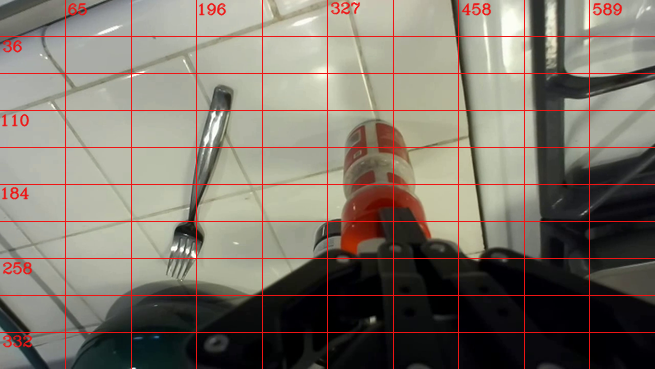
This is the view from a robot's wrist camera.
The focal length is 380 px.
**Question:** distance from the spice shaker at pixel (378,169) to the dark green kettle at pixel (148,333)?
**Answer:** 10.4 inches

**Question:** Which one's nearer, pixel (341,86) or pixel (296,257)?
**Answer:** pixel (341,86)

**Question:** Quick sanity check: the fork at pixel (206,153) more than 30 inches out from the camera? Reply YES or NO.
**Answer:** NO

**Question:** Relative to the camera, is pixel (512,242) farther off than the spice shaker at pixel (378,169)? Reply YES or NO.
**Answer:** YES

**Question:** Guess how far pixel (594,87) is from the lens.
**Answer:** 8.9 inches

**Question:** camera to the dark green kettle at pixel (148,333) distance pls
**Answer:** 12.9 inches

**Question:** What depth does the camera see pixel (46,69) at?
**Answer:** 10.3 inches

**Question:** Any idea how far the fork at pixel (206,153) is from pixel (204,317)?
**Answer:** 6.1 inches

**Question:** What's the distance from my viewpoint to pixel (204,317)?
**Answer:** 13.3 inches

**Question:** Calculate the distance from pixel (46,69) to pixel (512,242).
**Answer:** 15.0 inches

